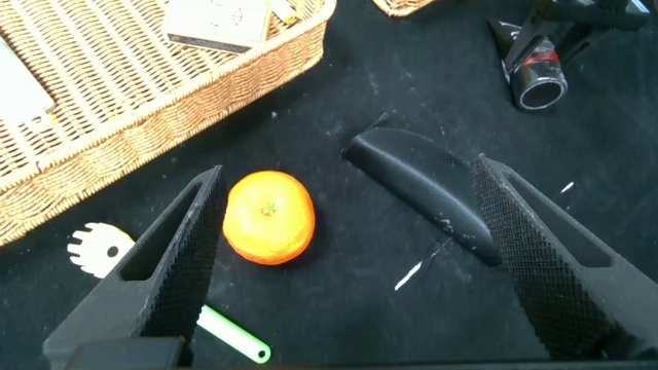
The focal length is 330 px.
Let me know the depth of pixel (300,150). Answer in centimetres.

That's 32.3 cm.

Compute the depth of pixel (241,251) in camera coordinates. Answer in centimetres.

Roughly 24.8 cm from the viewpoint.

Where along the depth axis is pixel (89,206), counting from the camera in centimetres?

Pixel (89,206) sits about 27.8 cm away.

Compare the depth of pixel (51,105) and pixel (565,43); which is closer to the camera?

Pixel (51,105) is in front.

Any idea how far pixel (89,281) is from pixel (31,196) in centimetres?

About 7.6 cm apart.

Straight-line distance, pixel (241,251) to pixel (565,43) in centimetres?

That's roughly 40.6 cm.

